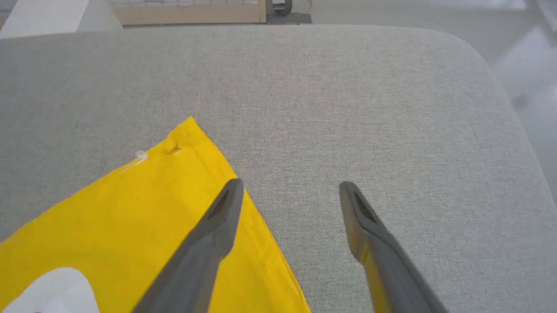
The shirt near (138, 219) lies at a distance from the point at (486, 118) of about 372 mm.
The estimated depth of the shirt near (138, 219) from the camera is 196 mm.
When the point at (36, 258) and the point at (486, 118) are compared by distance to the camera, the closer is the point at (36, 258).
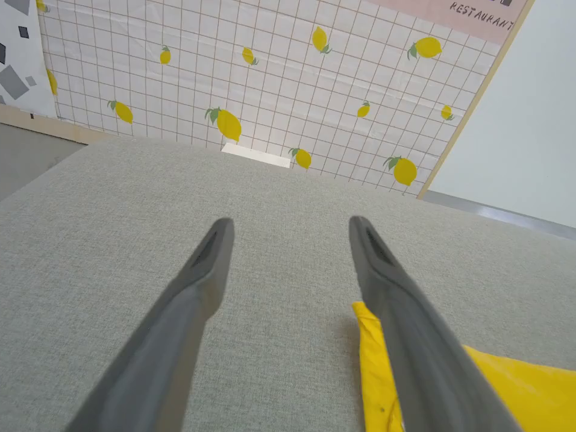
The lemon-print grid wall near (256, 78) lies at a distance from the point at (560, 226) of about 1413 mm.
The estimated depth of the point at (508, 387) from the camera is 210 mm.
When the point at (431, 176) and the lemon-print grid wall near (256, 78) are compared by distance to the camera, the closer is the lemon-print grid wall near (256, 78).
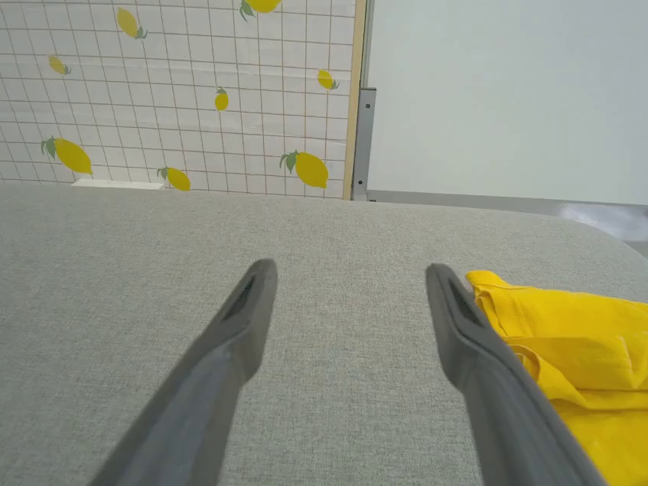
The plain white panel near (574, 79) lies at a distance from the point at (344, 304) of about 1046 mm.
The estimated depth of the plain white panel near (574, 79) from the camera is 946 mm.
When the point at (566, 220) and the point at (129, 105) are compared by distance to the camera, the closer is the point at (566, 220).
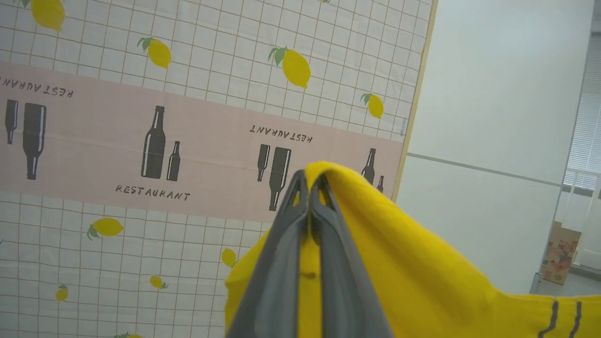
The point at (295, 60) lies at a distance from the patterned tablecloth near (187, 117) of about 310 mm.
The estimated depth of the point at (435, 203) from the camera is 980 mm.
When the patterned tablecloth near (187, 117) and the point at (493, 178) are compared by distance to the camera, the closer is the patterned tablecloth near (187, 117).
